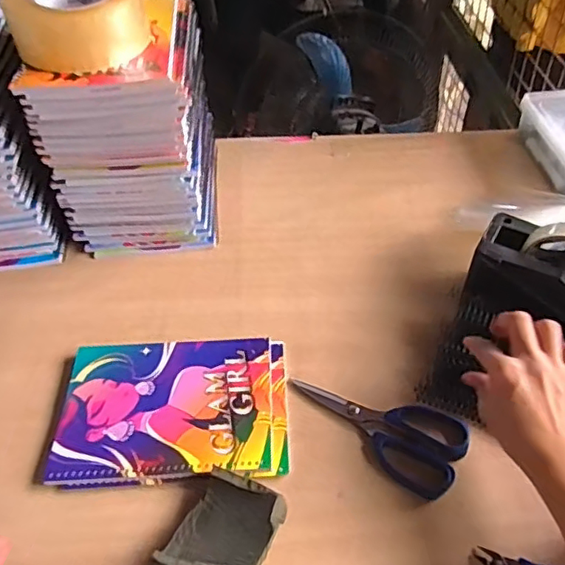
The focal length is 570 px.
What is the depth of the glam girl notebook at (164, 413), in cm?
54.5
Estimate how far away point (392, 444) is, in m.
0.53
